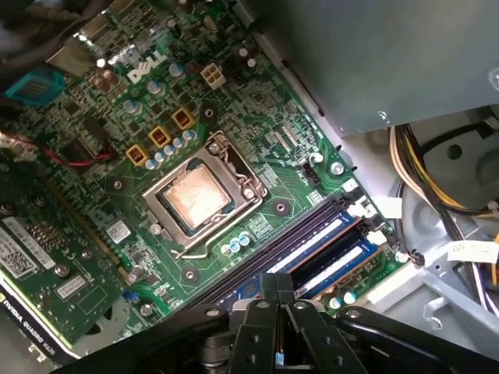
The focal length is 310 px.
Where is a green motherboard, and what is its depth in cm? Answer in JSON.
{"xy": [210, 156], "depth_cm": 19.1}
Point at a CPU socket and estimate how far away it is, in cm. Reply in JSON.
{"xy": [214, 188], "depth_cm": 19.3}
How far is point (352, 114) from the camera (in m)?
0.16
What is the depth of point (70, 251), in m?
0.17
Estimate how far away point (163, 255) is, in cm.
20.4
